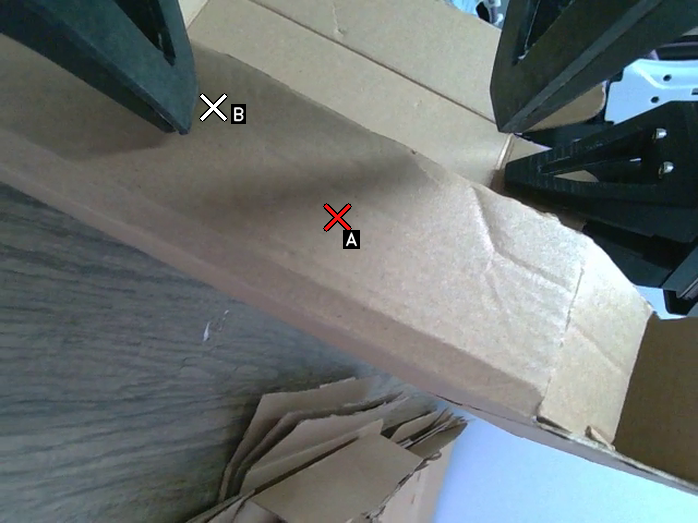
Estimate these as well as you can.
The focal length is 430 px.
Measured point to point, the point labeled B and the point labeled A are 40mm apart.
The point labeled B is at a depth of 101mm.
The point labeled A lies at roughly 101mm from the camera.
